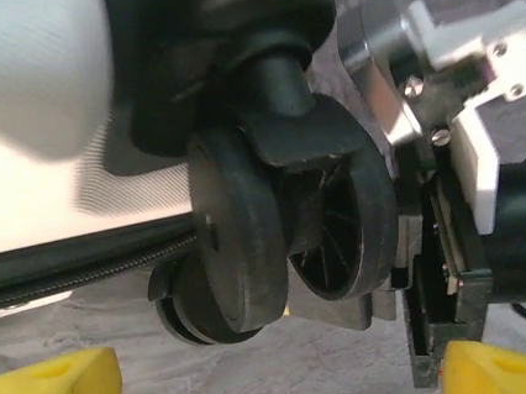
**Question:** What is the current distance between the fingertips and the caster wheel @ (241, 251)? Reply in plain English.
**Answer:** Estimated at 31 mm.

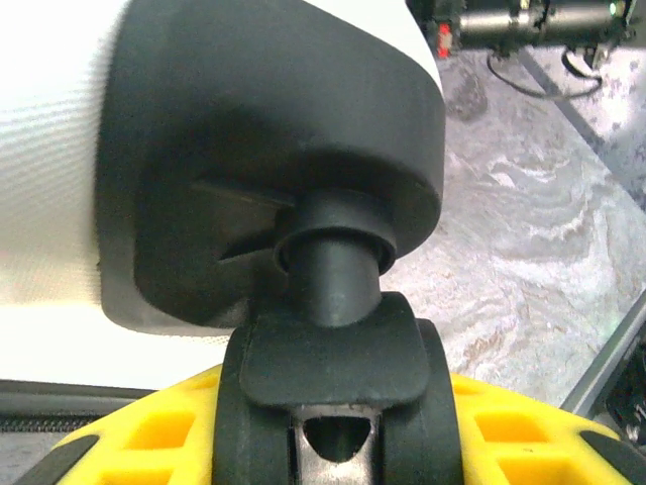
**Question:** What is the current distance between the fingertips and the wheel @ (431, 405)? Reply in plain English.
**Answer:** Estimated at 33 mm.

